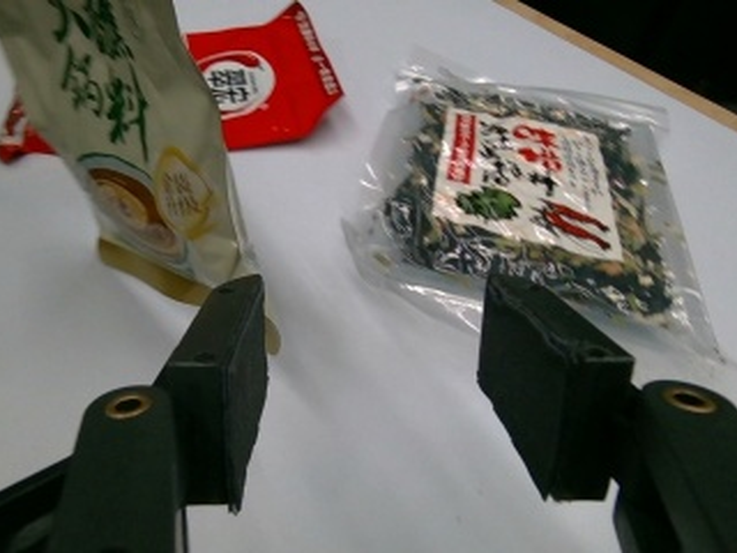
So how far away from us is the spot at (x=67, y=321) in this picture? 8.4 inches
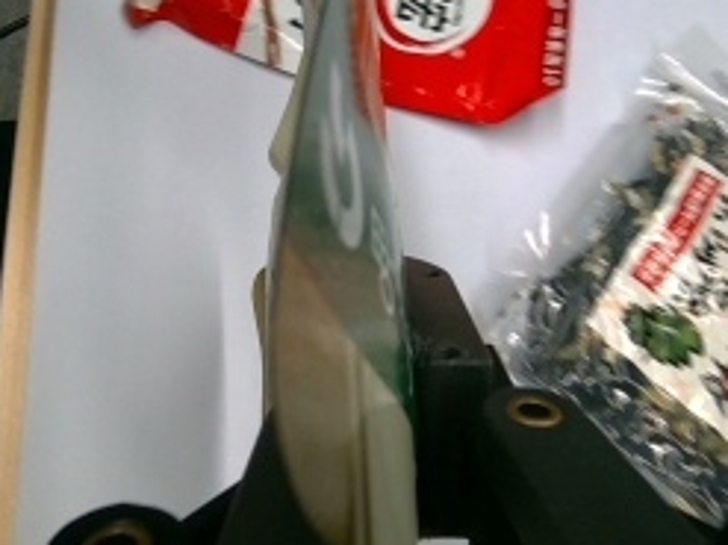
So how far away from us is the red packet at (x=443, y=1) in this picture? 13.3 inches
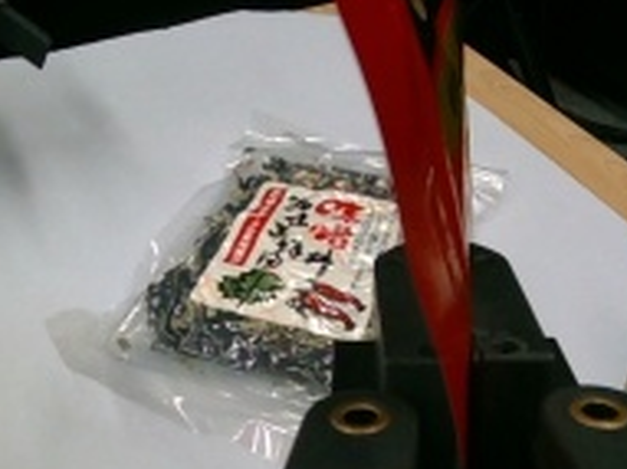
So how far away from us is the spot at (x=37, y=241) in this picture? 18.4 inches
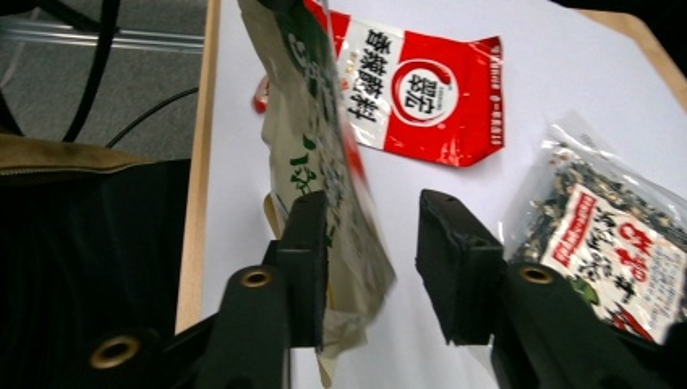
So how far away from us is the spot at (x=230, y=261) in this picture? 9.2 inches
